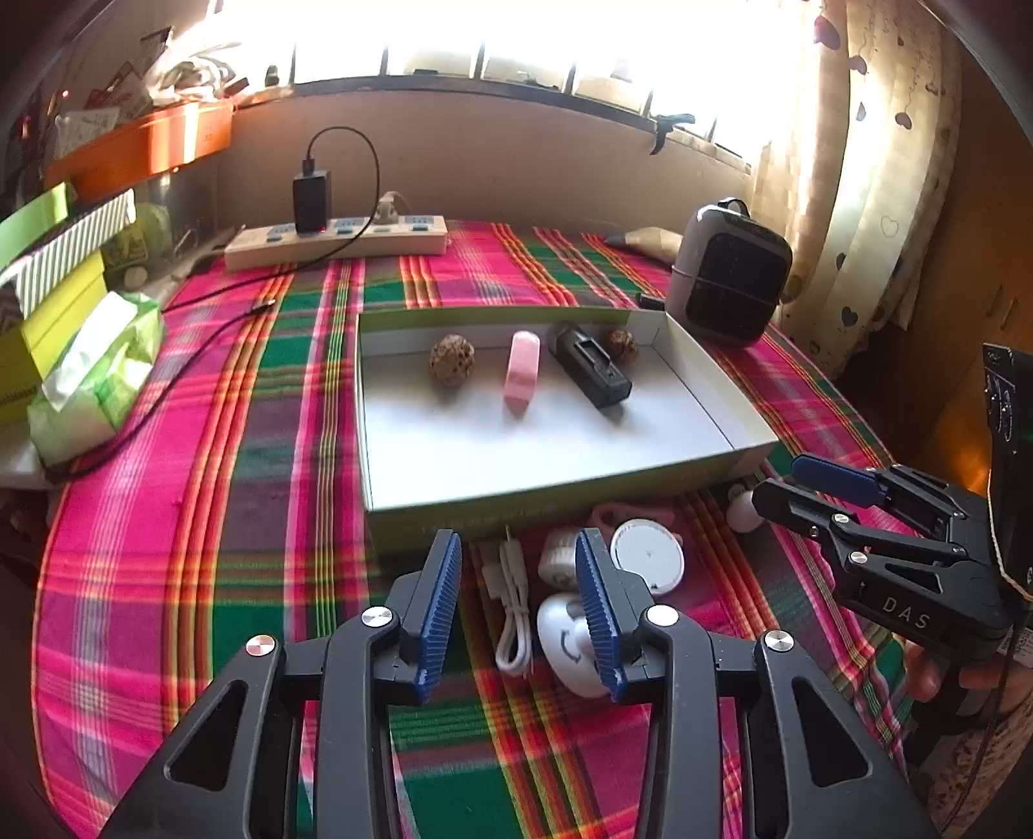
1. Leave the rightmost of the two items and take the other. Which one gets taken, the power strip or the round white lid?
the power strip
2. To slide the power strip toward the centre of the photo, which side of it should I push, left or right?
left
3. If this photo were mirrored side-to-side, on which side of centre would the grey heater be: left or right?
left
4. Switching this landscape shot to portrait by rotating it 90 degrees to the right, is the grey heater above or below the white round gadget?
below
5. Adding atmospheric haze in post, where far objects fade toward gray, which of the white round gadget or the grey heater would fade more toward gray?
the grey heater
